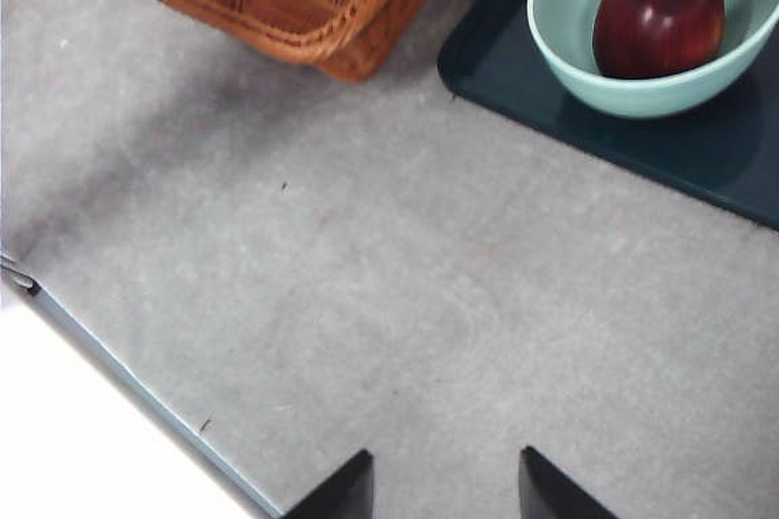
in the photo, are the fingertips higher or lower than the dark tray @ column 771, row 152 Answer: The fingertips are lower in the photo.
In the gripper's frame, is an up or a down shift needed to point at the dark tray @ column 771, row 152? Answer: Shift up.
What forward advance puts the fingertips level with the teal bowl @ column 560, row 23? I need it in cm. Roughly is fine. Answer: 25 centimetres in the pointing direction.
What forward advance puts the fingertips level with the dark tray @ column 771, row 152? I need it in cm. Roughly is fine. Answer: 21 centimetres in the pointing direction.
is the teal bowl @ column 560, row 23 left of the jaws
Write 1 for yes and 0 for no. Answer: 0
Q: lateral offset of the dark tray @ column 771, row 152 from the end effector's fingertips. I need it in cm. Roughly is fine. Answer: Probably 16 centimetres right.
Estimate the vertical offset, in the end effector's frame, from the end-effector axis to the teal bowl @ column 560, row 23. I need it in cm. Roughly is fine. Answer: Move 10 centimetres up.
